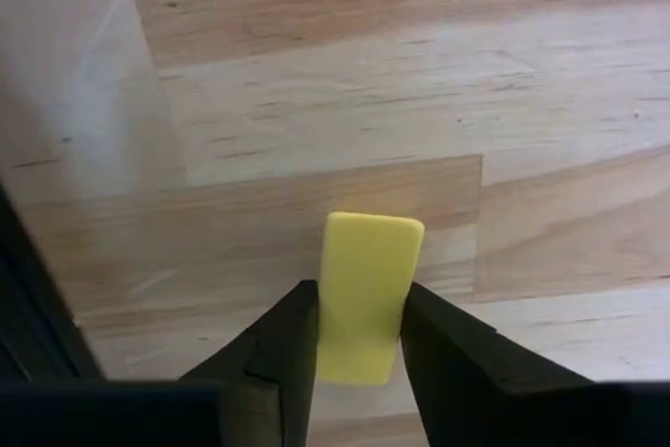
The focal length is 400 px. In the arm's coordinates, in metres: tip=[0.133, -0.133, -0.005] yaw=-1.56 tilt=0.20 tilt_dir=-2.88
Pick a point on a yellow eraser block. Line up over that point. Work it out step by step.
Yellow eraser block: at (371, 242)
Where the gripper would land: (358, 298)
Error right in the picture ≈ 0.000 m
Error up in the picture ≈ 0.024 m
Picture right, in the arm's axes = (cos(yaw), sin(yaw)) = (cos(-1.56), sin(-1.56)) = (0.011, -1.000)
Picture up, in the arm's axes = (-sin(yaw), cos(yaw)) = (1.000, 0.011)
Move = error right · picture right + error up · picture up = 0.000 · (0.011, -1.000) + 0.024 · (1.000, 0.011) = (0.024, 0.000) m
New position = tip + move = (0.133, -0.133) + (0.024, 0.000) = (0.157, -0.133) m
Distance to move = √(0.024² + 0.000²) = 0.024 m
Lined up to begin with (within 0.02 m)? 0.024 ≥ 0.02, so no
